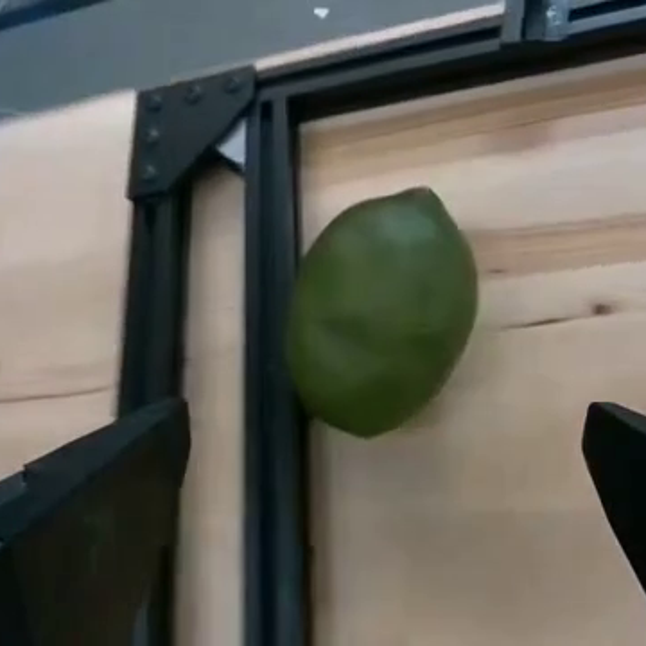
(1) Advance the TCP 1 in along its approach direction: would it remain short of the pebbly dark-green lime? Answer yes or no.
Solution: Yes
